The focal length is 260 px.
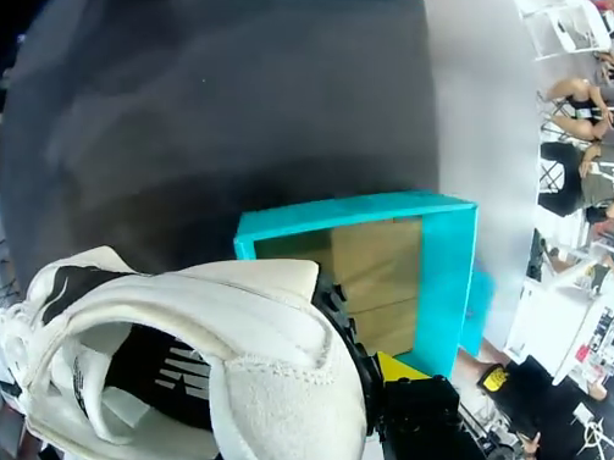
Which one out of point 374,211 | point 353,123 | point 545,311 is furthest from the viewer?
point 545,311

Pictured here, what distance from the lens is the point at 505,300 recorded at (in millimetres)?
682

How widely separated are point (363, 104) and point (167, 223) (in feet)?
1.15

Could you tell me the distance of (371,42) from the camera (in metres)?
0.33

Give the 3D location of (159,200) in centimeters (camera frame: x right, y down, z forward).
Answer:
(-22.8, -5.0, 34.7)

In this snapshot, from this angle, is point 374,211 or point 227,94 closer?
point 374,211

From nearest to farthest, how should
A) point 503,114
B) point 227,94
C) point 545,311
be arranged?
point 227,94 < point 503,114 < point 545,311

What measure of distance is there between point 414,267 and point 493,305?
622 millimetres

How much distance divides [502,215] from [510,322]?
481 mm

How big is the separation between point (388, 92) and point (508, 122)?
31.9 centimetres

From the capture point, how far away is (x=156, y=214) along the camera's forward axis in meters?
0.35

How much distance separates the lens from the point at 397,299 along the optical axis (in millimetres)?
457

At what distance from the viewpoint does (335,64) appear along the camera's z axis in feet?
1.11

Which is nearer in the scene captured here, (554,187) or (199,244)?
(199,244)

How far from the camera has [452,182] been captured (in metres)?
0.43

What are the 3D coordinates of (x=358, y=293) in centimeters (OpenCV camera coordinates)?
(9.0, 11.2, 43.8)

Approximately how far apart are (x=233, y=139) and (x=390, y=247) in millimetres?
306

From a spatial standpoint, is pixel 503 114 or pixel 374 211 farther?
pixel 503 114

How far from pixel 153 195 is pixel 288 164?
215 millimetres

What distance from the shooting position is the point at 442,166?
16.27 inches

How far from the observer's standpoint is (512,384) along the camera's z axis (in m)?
0.76

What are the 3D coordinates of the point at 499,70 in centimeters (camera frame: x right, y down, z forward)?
(40.4, -38.8, 37.5)

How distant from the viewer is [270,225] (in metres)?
0.27
